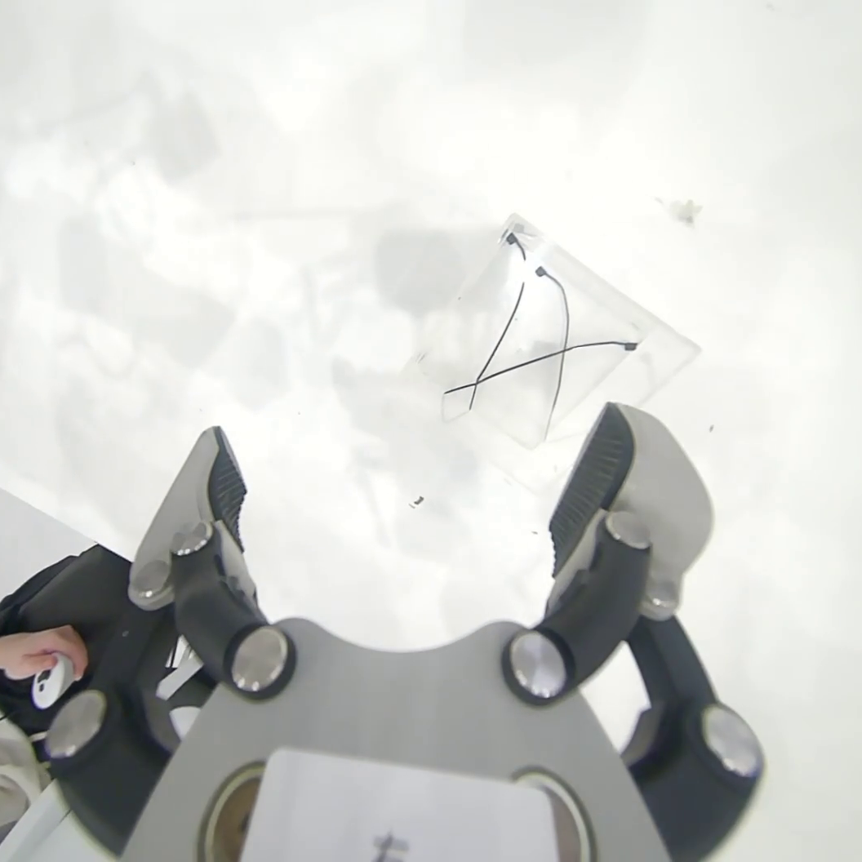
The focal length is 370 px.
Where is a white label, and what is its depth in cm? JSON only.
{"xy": [322, 806], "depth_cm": 4.6}
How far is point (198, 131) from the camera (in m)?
0.197
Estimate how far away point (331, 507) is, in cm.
25.6
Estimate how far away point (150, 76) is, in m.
0.194
